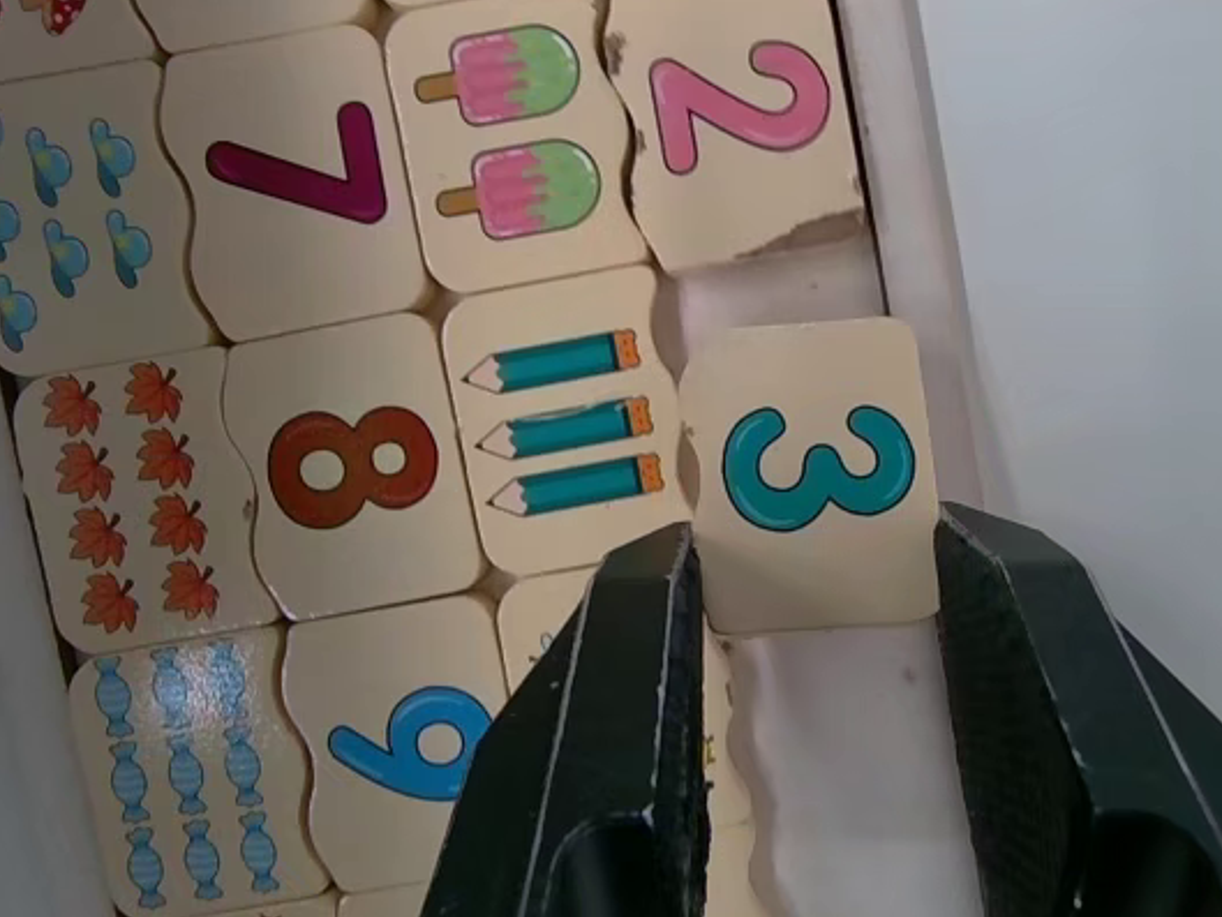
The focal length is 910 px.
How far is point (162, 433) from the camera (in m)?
0.114
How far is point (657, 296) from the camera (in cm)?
11.3
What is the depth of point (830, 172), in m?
0.112
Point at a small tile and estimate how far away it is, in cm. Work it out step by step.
Position in the image: (733, 47)
Edges: (636, 131), (845, 94)
Size in the image = √((845 - 636)² + (131 - 94)²) = 212 px
Physical size ≈ 2.6 cm
Depth = focal length × physical size / size in the image = 910 × 2.6 / 212 = 11.2 cm
